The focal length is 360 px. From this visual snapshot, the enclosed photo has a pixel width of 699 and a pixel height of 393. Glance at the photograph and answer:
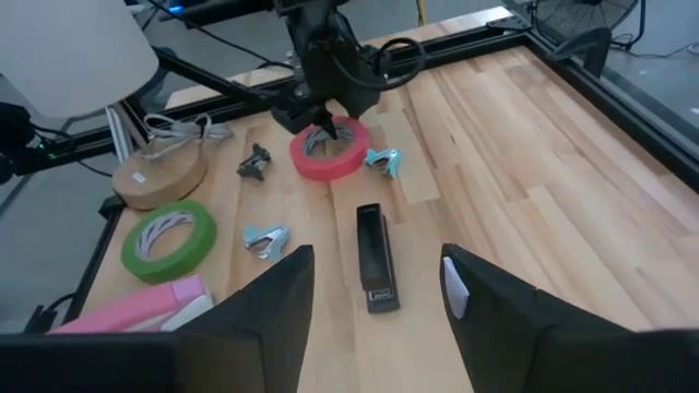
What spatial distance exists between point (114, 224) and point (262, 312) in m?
0.585

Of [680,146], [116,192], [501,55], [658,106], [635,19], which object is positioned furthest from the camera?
[635,19]

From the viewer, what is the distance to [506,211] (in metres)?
0.411

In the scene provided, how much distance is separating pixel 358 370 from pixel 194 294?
187mm

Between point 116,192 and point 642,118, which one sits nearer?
point 642,118

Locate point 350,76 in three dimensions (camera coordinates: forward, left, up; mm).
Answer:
(386, -3, 133)

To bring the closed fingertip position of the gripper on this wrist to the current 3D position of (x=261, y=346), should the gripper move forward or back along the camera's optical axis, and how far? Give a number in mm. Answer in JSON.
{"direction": "back", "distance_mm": 52}

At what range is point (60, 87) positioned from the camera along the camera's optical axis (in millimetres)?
393

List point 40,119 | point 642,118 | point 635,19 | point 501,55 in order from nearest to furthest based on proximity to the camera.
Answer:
1. point 642,118
2. point 501,55
3. point 40,119
4. point 635,19

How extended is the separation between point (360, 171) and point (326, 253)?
0.459 ft

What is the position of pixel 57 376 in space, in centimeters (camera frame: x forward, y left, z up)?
(3.6, 3.0, -1.8)

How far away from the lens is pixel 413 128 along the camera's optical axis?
1.791ft

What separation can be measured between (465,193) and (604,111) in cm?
23.9

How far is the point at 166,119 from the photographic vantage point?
22.08 inches

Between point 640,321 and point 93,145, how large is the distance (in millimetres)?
876

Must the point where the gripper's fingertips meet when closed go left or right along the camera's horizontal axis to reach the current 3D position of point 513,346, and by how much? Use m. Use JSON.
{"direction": "right", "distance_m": 0.022}

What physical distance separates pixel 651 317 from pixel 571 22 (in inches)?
86.34

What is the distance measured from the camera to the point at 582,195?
0.403 meters

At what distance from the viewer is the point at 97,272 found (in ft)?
1.572

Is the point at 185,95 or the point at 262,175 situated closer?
the point at 262,175

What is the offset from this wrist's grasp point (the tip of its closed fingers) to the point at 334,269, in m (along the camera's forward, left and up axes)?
(0.296, 0.024, -0.061)

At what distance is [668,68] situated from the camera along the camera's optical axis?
70.17 inches

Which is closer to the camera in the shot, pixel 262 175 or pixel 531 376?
pixel 531 376

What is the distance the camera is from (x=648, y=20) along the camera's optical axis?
2.111 m

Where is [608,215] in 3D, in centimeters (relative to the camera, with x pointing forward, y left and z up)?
(38.0, -28.3, -1.8)

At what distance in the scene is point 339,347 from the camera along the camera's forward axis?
344mm

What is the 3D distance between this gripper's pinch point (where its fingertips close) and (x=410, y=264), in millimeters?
292
